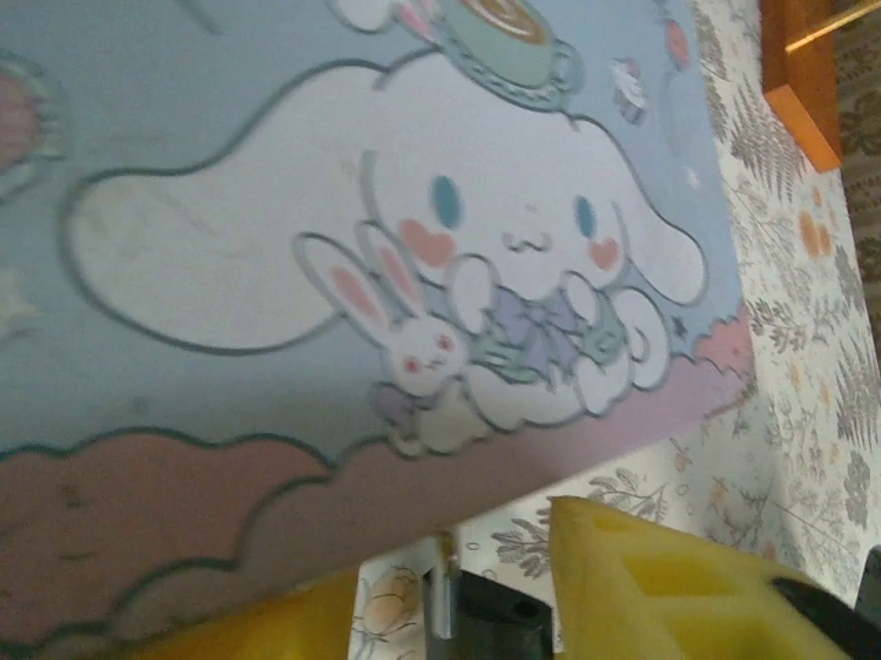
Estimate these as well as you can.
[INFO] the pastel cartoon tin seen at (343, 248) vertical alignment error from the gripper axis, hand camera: Up 5.1 cm
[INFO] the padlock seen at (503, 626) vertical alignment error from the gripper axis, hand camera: Down 3.5 cm
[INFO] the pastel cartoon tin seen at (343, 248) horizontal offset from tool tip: Left 1.5 cm
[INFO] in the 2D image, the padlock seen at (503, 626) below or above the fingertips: Below
